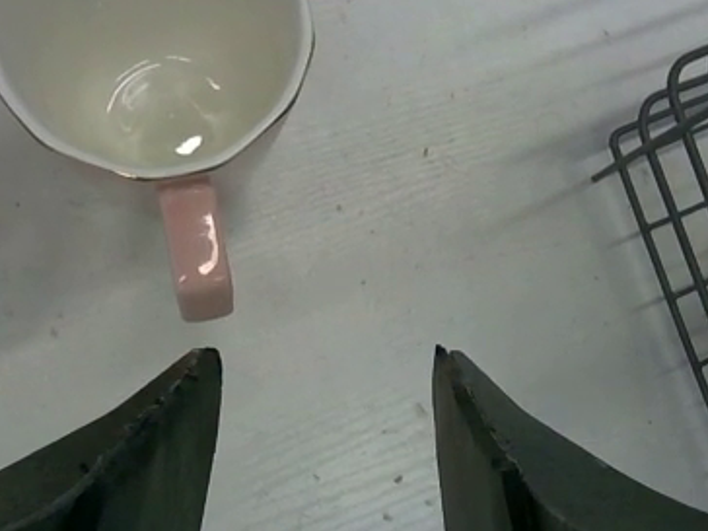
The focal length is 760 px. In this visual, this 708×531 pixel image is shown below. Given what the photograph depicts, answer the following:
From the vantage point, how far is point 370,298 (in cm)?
30.8

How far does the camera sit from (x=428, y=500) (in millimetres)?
306

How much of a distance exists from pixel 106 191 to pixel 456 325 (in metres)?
0.149

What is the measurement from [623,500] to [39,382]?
9.92 inches

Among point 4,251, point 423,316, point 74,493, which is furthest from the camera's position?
point 423,316

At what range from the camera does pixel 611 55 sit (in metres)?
0.336

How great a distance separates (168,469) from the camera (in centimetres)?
11.1

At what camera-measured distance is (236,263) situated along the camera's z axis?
0.299 meters

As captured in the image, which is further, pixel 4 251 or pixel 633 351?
pixel 633 351

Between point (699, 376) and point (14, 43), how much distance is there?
29.3 centimetres

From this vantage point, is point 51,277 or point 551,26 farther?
point 551,26

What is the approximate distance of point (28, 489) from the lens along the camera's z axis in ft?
0.263

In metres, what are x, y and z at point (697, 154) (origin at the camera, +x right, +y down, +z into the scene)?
(0.119, -0.038, 0.260)

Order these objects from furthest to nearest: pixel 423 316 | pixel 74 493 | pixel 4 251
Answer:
pixel 423 316 → pixel 4 251 → pixel 74 493

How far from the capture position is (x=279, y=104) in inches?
7.57

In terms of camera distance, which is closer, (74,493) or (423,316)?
(74,493)

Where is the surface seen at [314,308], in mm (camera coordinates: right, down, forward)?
(-16, 17, 303)

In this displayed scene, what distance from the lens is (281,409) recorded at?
11.72 inches

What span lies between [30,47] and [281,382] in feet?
0.500

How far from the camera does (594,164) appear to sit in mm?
331

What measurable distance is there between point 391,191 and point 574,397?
0.384 ft

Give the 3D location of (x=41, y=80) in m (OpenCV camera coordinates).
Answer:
(-0.087, -0.051, 0.212)

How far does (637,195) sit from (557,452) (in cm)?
26.8
